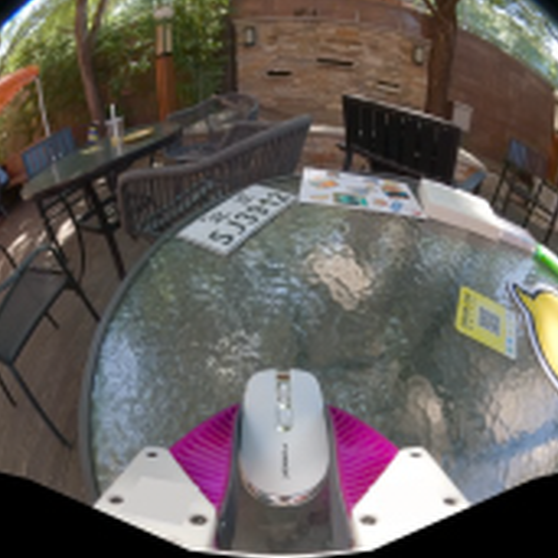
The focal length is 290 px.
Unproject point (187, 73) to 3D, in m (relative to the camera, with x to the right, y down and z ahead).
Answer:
(-1.104, -2.544, 2.647)

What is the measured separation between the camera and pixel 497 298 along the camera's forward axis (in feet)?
0.933

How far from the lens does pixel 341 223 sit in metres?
0.386

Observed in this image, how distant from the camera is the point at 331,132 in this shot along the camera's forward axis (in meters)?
2.046

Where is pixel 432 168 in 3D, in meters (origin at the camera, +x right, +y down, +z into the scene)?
(0.526, -0.396, 0.831)

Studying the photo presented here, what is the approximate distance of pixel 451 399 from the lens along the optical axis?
19.3 centimetres

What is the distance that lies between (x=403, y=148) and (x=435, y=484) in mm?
1041

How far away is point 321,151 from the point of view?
7.078 ft

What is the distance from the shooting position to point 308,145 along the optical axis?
211.8 centimetres

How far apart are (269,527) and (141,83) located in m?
4.562

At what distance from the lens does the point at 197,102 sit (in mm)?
2948

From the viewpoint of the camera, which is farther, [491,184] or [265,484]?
[491,184]

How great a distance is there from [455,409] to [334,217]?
0.978 ft

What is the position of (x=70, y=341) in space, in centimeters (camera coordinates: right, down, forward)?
(-102.3, 27.7, 108.9)

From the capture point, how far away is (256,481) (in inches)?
3.95

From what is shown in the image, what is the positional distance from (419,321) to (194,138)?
7.285 feet

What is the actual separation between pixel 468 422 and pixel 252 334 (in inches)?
8.13

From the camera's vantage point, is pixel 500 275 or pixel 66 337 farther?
pixel 66 337

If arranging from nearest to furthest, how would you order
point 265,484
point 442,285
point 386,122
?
point 265,484 < point 442,285 < point 386,122

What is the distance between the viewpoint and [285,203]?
41.9cm

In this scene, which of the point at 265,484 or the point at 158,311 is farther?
the point at 158,311

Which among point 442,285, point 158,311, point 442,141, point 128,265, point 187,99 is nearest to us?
point 158,311

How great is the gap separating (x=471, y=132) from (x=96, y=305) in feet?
16.562
